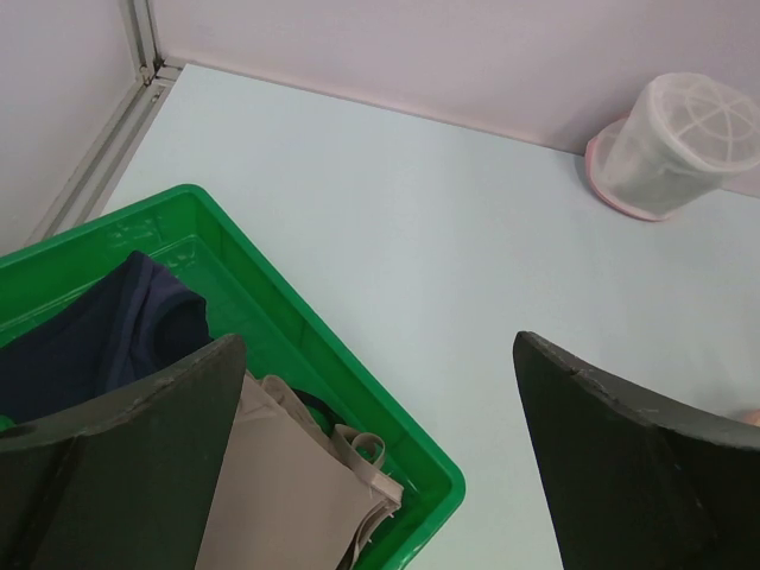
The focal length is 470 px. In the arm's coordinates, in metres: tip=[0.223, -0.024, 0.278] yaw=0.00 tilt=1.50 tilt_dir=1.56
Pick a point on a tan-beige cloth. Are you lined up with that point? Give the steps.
Tan-beige cloth: at (285, 488)
Where the gripper would land if lowered straight down: (318, 486)
Error right in the picture ≈ -0.022 m
Error up in the picture ≈ -0.003 m
Picture right, in the arm's axes = (cos(yaw), sin(yaw)) = (cos(0.00), sin(0.00)) = (1.000, 0.000)
Picture up, in the arm's axes = (-sin(yaw), cos(yaw)) = (0.000, 1.000)
Move = error right · picture right + error up · picture up = -0.022 · (1.000, 0.000) + (-0.003) · (0.000, 1.000) = (-0.022, -0.003) m
Goal = tip + move = (0.223, -0.024) + (-0.022, -0.003) = (0.201, -0.027) m
Length of the move = √((-0.022)² + (-0.003)²) = 0.022 m
Lined up (within 0.02 m)? 0.022 ≥ 0.02, so no
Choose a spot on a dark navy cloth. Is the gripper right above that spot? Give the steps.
Dark navy cloth: at (107, 340)
Where the gripper would land if lowered straight down: (318, 486)
Error right in the picture ≈ -0.153 m
Error up in the picture ≈ 0.083 m
Picture right, in the arm's axes = (cos(yaw), sin(yaw)) = (cos(0.00), sin(0.00)) = (1.000, 0.000)
Picture up, in the arm's axes = (-sin(yaw), cos(yaw)) = (0.000, 1.000)
Move = error right · picture right + error up · picture up = -0.153 · (1.000, 0.000) + 0.083 · (0.000, 1.000) = (-0.153, 0.083) m
Goal = tip + move = (0.223, -0.024) + (-0.153, 0.083) = (0.070, 0.059) m
Length of the move = √((-0.153)² + 0.083²) = 0.174 m
Lined up (within 0.02 m)? 0.174 ≥ 0.02, so no
